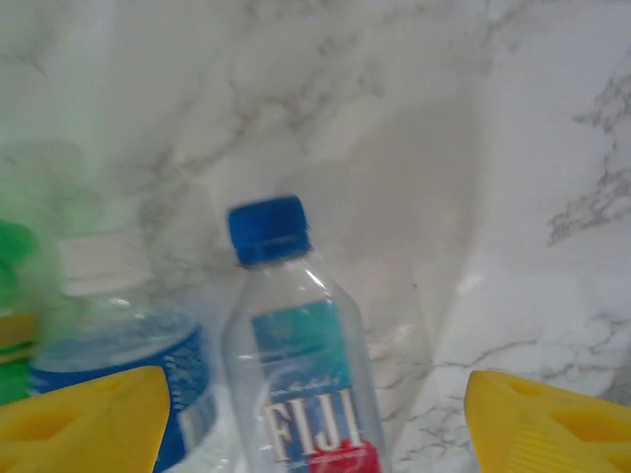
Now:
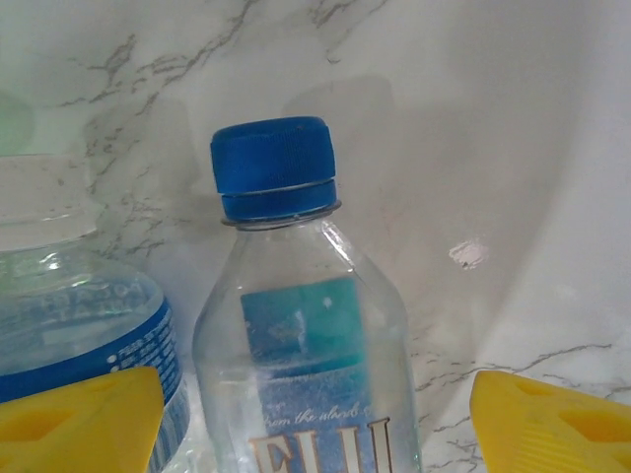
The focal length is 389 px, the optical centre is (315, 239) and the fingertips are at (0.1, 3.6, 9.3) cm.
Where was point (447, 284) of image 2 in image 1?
[402, 304]
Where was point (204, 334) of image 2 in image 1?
[228, 340]
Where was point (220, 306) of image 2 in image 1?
[237, 321]
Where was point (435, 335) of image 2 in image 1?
[399, 342]
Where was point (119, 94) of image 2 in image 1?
[162, 184]
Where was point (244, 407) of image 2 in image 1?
[256, 384]
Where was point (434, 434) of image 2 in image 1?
[408, 423]
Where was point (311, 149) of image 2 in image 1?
[290, 216]
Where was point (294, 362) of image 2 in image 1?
[287, 355]
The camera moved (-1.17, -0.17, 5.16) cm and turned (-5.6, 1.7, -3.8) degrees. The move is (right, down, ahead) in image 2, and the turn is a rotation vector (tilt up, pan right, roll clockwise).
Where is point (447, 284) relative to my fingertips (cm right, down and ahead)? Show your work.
In image 1: (402, 304)
Lens distortion: small
Without the rotation = (402, 304) rotated by (5.6, -1.7, 3.8) degrees = (386, 270)
Parallax in x = 386 - 447 = -61 px
Pixels from centre = 386 - 315 = 71 px
Depth = (focal length · move right - pixels from centre · move ahead) / parallax = (389 · (-1.17) - 71 · 5.16) / (-61) = (-455.13 - 366.36) / (-61) = -821.49 / (-61) = 13.5 cm
Right of the camera = (x - centre x) · depth / focal length = (447 - 315) · 13.5 / 389 = 4.6 cm
Down from the camera = (y - centre y) · depth / focal length = (284 - 239) · 13.5 / 389 = 1.6 cm
Offset = (right, down, depth) - fingertips = (4.6, 1.6, 13.5) - (0.1, 3.6, 9.3) = (4.5, -2.0, 4.2) cm
Between the fingers? no
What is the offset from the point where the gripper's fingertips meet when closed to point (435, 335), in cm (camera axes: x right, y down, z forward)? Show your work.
In image 1: (399, 342)
Lens distortion: small
Without the rotation = (399, 342) rotated by (5.6, -1.7, 3.8) degrees = (380, 307)
Parallax in x = 380 - 435 = -55 px
Pixels from centre = 380 - 315 = 65 px
Depth = (focal length · move right - pixels from centre · move ahead) / parallax = (389 · (-1.17) - 65 · 5.16) / (-55) = (-455.13 - 335.4) / (-55) = -790.53 / (-55) = 14.4 cm
Right of the camera = (x - centre x) · depth / focal length = (435 - 315) · 14.4 / 389 = 4.4 cm
Down from the camera = (y - centre y) · depth / focal length = (335 - 239) · 14.4 / 389 = 3.6 cm
Offset = (right, down, depth) - fingertips = (4.4, 3.6, 14.4) - (0.1, 3.6, 9.3) = (4.3, 0.0, 5.1) cm
Between the fingers? no
